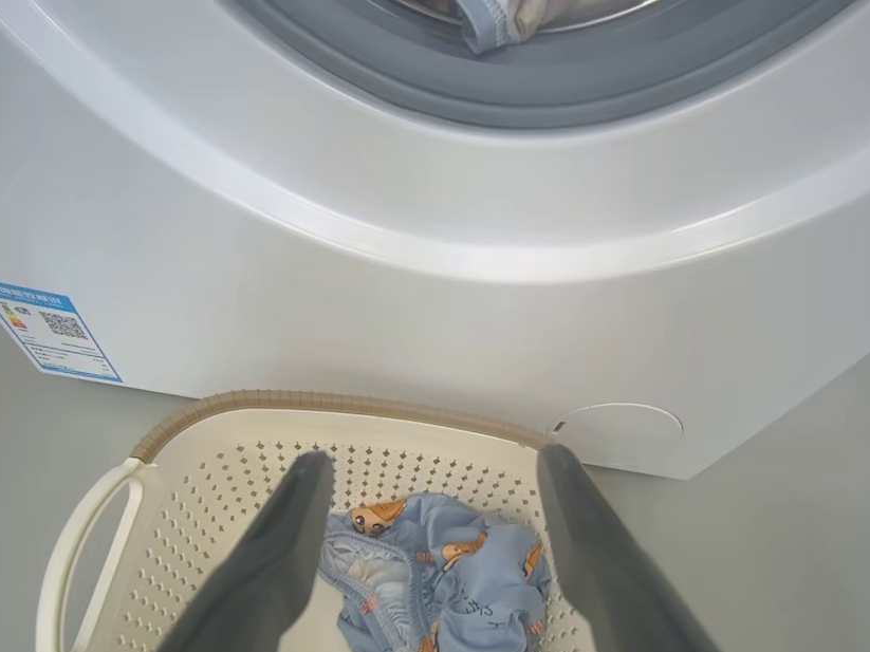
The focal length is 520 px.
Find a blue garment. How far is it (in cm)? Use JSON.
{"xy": [450, 602], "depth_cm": 34.2}
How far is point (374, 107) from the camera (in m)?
0.242
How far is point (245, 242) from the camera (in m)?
0.290
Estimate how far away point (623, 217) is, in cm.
28.0
